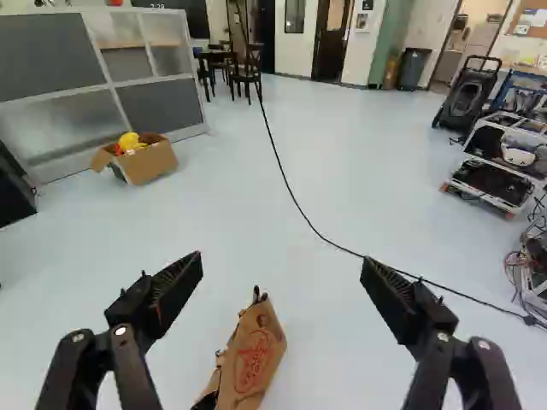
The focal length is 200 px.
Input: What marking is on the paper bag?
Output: A red printed logo
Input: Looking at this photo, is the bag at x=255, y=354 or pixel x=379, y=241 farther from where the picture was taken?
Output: pixel x=379, y=241
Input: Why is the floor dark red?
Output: It isn't; it's pale bluish-white
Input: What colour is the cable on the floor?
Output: Black
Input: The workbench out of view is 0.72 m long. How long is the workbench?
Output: 0.72 m
